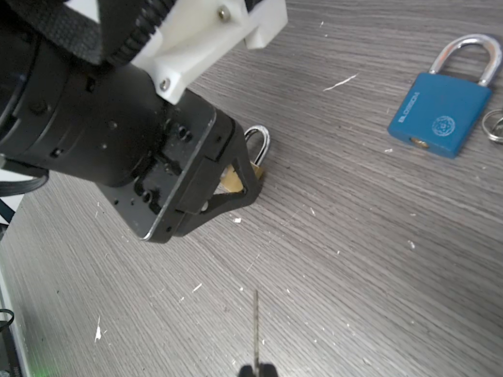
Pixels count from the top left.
Input: I'd like to know the width of the blue padlock at pixel [441, 108]. Report lengths in inches.
Output: 1.4 inches
Input: What is the length of the blue padlock at pixel [441, 108] at its widest or tallest, whichever is longer? Report lengths in inches.
Output: 2.6 inches
Input: Looking at this photo, what's the depth of the blue padlock at pixel [441, 108]? Report lengths in inches.
Output: 6.6 inches
